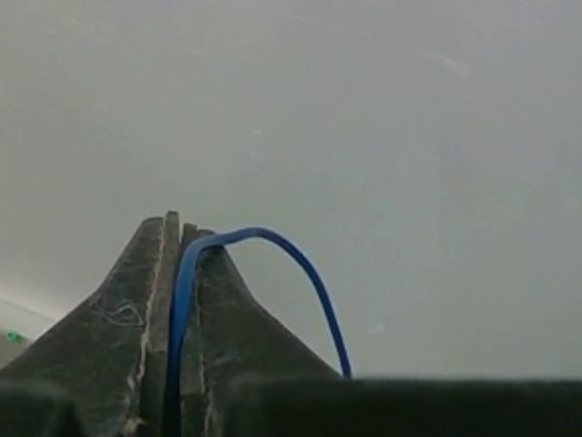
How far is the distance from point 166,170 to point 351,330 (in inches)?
6.13

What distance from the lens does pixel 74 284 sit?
62.1 centimetres

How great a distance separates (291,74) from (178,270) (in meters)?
0.31

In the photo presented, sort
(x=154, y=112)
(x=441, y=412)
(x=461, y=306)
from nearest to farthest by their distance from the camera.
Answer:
(x=441, y=412)
(x=154, y=112)
(x=461, y=306)

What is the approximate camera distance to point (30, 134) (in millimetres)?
516

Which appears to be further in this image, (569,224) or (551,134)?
(569,224)

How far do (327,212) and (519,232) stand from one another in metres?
0.10

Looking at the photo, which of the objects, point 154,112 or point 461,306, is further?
point 461,306

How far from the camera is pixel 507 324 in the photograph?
50.3 centimetres

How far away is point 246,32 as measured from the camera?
1.342 ft

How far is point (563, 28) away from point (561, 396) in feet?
1.14

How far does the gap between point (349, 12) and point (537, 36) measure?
0.08 m

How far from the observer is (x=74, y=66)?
0.46m

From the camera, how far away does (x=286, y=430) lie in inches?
1.37

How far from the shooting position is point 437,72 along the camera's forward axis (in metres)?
0.39

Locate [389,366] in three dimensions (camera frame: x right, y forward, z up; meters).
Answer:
(0.061, 0.570, -0.093)

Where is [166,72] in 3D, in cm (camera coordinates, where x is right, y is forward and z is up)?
(-6.6, 44.4, 7.6)

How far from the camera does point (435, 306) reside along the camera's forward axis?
1.678ft

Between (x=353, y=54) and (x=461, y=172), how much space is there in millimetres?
82

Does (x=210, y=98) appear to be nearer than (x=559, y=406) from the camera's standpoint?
No

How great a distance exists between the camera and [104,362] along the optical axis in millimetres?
85

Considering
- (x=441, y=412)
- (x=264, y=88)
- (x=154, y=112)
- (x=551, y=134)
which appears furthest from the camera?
(x=154, y=112)

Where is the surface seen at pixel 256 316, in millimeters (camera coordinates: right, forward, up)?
(-4, 101, -11)
